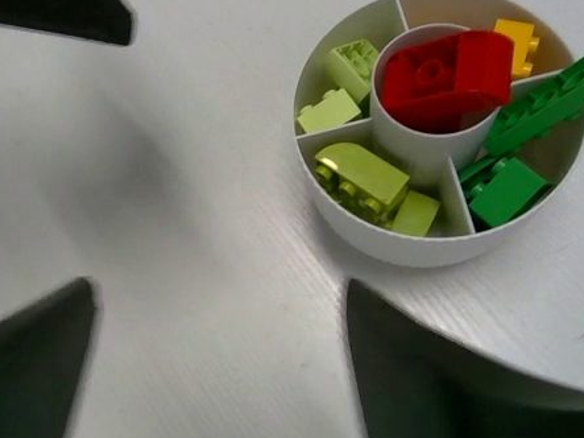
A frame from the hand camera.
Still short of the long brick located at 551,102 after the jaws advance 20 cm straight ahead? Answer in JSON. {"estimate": false}
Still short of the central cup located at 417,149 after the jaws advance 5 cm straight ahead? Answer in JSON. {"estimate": true}
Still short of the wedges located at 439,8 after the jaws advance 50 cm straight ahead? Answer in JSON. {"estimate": false}
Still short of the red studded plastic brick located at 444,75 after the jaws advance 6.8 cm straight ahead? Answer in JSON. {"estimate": true}
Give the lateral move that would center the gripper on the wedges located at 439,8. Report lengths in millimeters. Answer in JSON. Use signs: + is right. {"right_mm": 119}
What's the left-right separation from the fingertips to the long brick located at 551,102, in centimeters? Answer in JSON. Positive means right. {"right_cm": 15.2}
